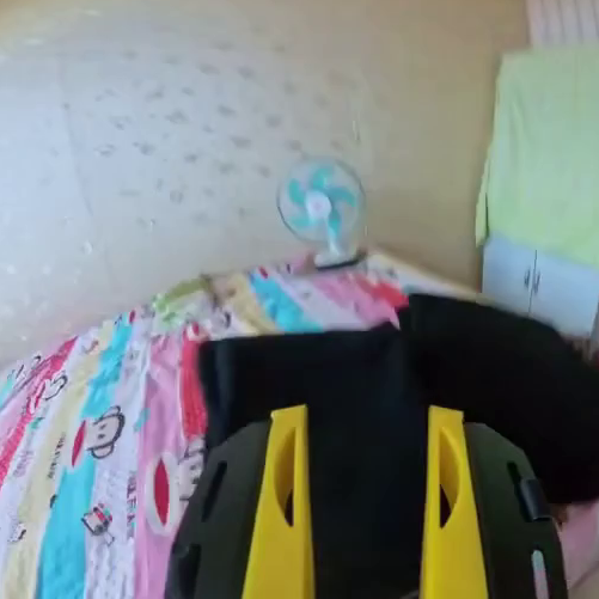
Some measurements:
which one closer to camera, the surface at (211, 147) or the surface at (189, 486)?
=> the surface at (189, 486)
Estimate how far from the lens the surface at (237, 298) is. Answer in feet.
=> 5.0 feet
Looking at this photo, what's the depth of the surface at (373, 298) in feet?
=> 3.8 feet
